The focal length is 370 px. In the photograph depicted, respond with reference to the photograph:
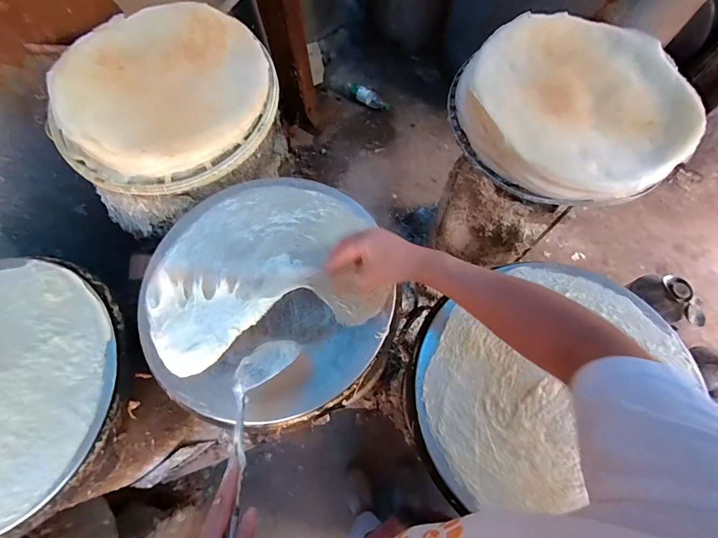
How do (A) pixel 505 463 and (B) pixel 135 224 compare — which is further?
(B) pixel 135 224

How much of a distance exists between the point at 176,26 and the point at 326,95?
111.7 centimetres

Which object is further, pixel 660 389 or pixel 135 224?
pixel 135 224

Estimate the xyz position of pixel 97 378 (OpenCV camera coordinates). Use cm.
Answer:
(-36.3, 15.2, 51.1)

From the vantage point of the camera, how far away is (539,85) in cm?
64.7

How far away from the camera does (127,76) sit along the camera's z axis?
677mm

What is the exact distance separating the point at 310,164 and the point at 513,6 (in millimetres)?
959

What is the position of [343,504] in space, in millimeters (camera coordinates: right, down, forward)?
(-52, 776, 1211)

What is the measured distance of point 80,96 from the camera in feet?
2.117

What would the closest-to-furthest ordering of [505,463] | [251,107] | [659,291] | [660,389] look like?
[660,389] → [505,463] → [251,107] → [659,291]

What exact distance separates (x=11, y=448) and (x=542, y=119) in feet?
2.911

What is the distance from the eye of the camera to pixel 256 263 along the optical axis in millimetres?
549

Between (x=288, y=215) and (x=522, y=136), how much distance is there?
1.270ft

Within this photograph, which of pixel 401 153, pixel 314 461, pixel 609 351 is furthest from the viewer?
pixel 401 153

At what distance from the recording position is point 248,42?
709mm

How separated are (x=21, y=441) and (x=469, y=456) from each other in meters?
0.582

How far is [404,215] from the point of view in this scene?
5.211 feet

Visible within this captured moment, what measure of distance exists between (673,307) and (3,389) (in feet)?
4.797

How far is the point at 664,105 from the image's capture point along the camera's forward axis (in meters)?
0.630

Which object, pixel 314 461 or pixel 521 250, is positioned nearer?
pixel 521 250

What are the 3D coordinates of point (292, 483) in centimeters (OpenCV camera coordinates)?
(-22.1, 71.8, 123.0)

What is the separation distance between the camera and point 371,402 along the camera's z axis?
955 mm

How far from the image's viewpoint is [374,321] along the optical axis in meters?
0.517
